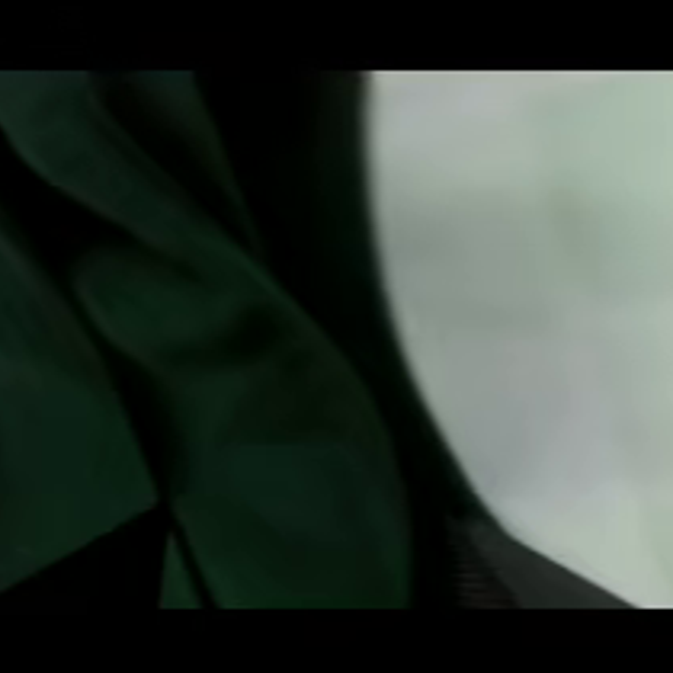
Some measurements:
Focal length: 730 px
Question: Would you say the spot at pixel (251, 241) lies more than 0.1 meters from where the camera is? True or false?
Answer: true

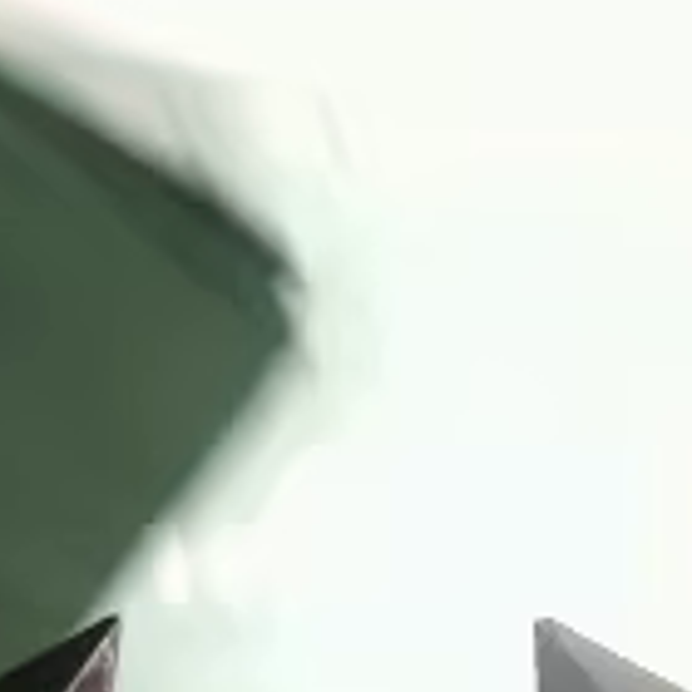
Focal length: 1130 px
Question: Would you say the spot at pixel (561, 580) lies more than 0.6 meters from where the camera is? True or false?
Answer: false

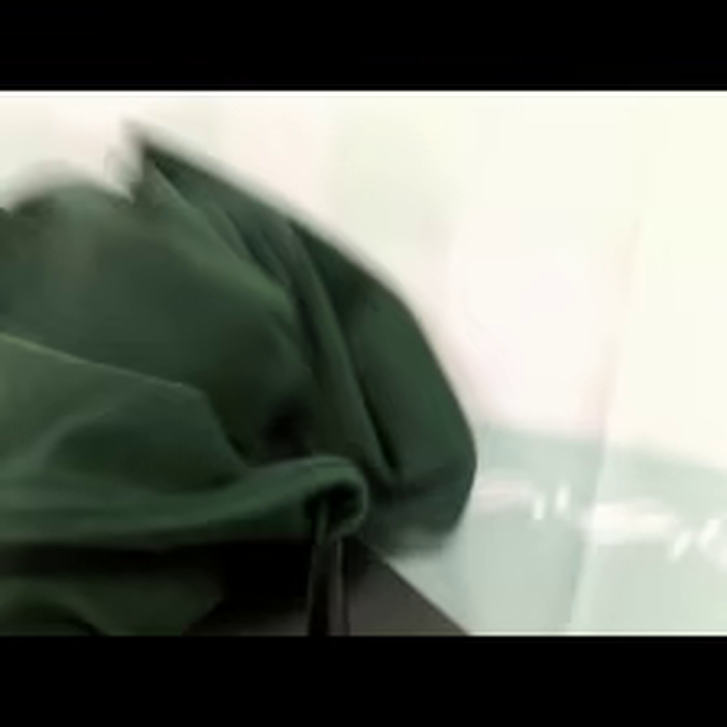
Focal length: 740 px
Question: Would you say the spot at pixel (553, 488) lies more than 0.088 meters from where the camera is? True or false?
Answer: true

